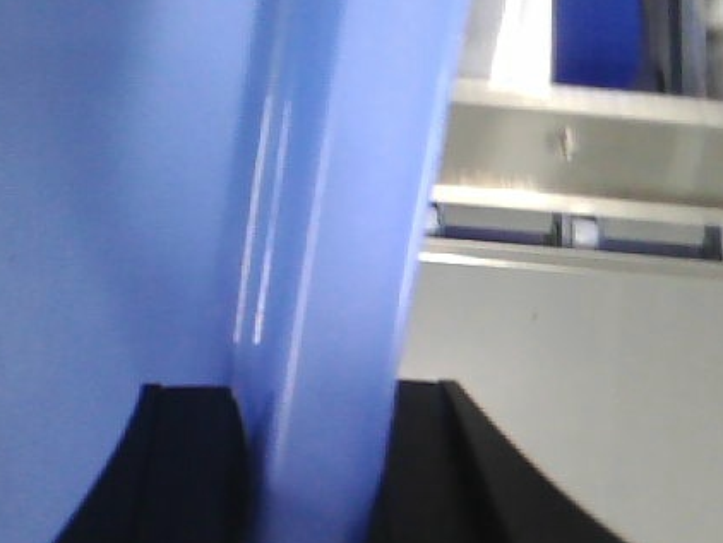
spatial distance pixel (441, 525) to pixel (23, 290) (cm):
8.4
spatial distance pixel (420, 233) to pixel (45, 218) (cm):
7.0
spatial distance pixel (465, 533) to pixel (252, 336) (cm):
7.0
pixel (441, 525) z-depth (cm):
8.4
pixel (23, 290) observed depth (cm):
13.6
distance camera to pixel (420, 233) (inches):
3.7
